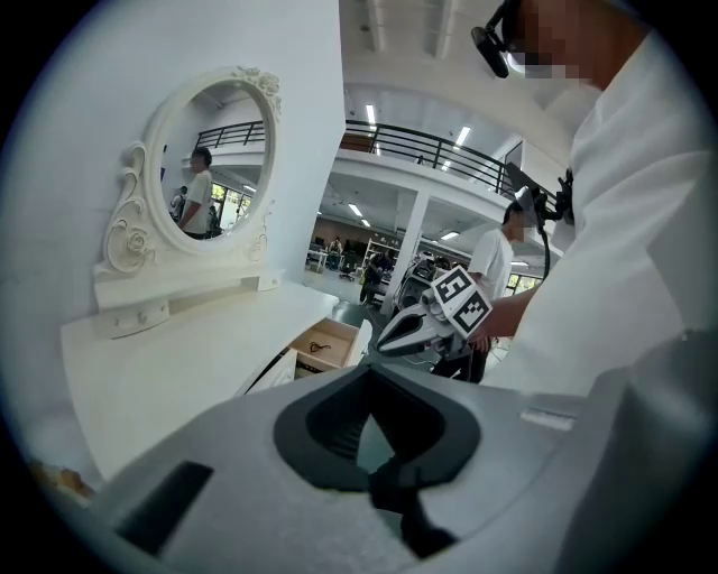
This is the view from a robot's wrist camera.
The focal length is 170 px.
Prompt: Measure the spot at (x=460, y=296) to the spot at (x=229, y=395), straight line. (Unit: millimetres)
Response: roughly 429mm

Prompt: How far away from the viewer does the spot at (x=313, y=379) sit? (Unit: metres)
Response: Approximately 0.085m.

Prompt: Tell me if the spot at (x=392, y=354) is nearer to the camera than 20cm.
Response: No.

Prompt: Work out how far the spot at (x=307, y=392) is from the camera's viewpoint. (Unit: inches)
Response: Roughly 2.8in from the viewpoint.

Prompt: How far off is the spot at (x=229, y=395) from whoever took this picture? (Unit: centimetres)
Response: That's 23.1cm.

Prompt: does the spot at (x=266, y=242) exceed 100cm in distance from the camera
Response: No.

